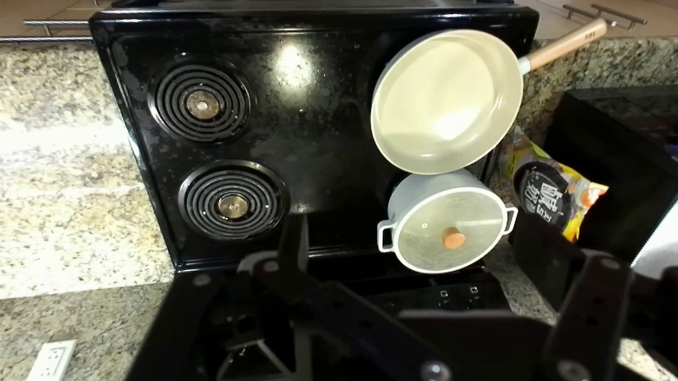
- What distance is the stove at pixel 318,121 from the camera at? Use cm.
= 74.7
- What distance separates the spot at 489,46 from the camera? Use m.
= 0.668
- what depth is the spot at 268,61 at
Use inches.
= 26.0
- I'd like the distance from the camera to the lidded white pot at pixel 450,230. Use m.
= 0.850
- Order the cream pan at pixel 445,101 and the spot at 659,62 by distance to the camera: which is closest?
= cream pan at pixel 445,101
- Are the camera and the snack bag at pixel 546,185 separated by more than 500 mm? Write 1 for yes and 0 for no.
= 1
